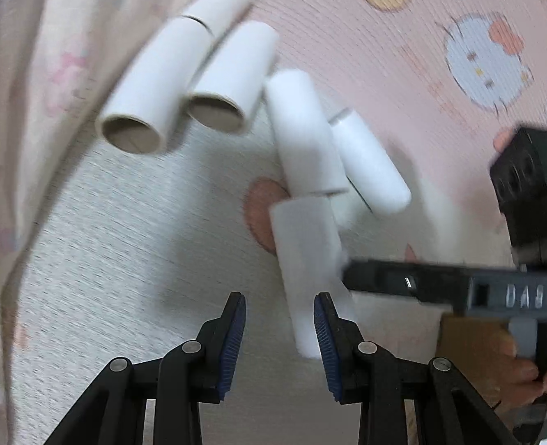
What's the depth of the point at (x=454, y=70) in this frame? Give it in cm. Answer: 25.2 cm
Work out how far the point at (x=455, y=60) is from the point at (x=454, y=70). Give it in cm. Answer: 1.6 cm
Of the point at (x=347, y=387) and the point at (x=101, y=245), which sits deeper in the scene? Answer: The point at (x=101, y=245)
please estimate depth for the point at (x=421, y=369)
Give it in cm. Answer: 6.6 cm
Check whether the distance from the camera to the point at (x=148, y=254) exceeds 7 cm. Answer: Yes
